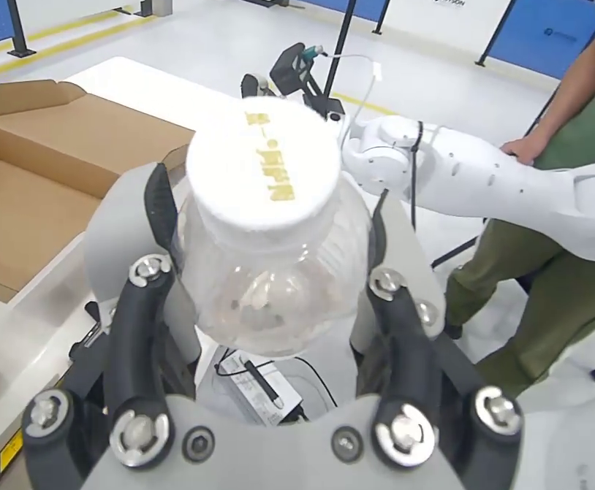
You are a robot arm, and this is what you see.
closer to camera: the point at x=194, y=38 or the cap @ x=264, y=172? the cap @ x=264, y=172
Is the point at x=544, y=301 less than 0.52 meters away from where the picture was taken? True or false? false
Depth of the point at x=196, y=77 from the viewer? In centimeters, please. around 258.8 centimeters
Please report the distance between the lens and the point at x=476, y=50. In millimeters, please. around 4227 millimeters
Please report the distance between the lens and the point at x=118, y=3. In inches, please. around 114.3 inches
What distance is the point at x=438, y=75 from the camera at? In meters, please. around 3.795 meters
